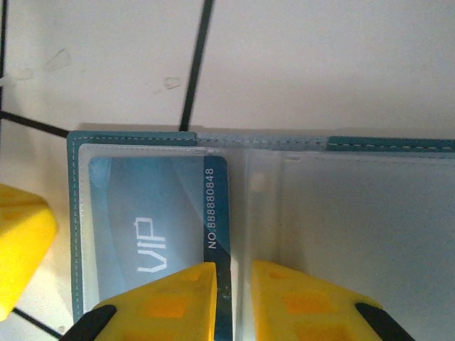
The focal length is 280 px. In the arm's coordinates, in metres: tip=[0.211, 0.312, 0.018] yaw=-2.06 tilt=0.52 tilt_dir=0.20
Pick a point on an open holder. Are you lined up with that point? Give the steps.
Open holder: pixel (355, 214)
Where the gripper would land: (235, 275)
Error right in the picture: about 0.037 m
Error up in the picture: about 0.022 m
Picture right, in the arm's axes = (cos(yaw), sin(yaw)) = (cos(-2.06), sin(-2.06)) = (-0.470, -0.883)
Picture up, in the arm's axes = (-sin(yaw), cos(yaw)) = (0.883, -0.470)
Move = error right * picture right + error up * picture up = 0.037 * (-0.470, -0.883) + 0.022 * (0.883, -0.470) = (0.002, -0.043) m
New position = tip + move = (0.211, 0.312) + (0.002, -0.043) = (0.213, 0.269) m
Length of the move = sqrt(0.002^2 + (-0.043)^2) = 0.043 m
Lined up (within 0.02 m)? 0.043 >= 0.02, so no
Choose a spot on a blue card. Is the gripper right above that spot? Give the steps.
Blue card: pixel (153, 214)
Where the gripper would land: (235, 275)
Error right in the picture: about -0.030 m
Error up in the picture: about 0.020 m
Picture right, in the arm's axes = (cos(yaw), sin(yaw)) = (cos(-2.06), sin(-2.06)) = (-0.470, -0.883)
Picture up, in the arm's axes = (-sin(yaw), cos(yaw)) = (0.883, -0.470)
Move = error right * picture right + error up * picture up = -0.030 * (-0.470, -0.883) + 0.020 * (0.883, -0.470) = (0.032, 0.017) m
New position = tip + move = (0.211, 0.312) + (0.032, 0.017) = (0.243, 0.329) m
Length of the move = sqrt(0.032^2 + 0.017^2) = 0.036 m
Lined up (within 0.02 m)? 0.036 >= 0.02, so no
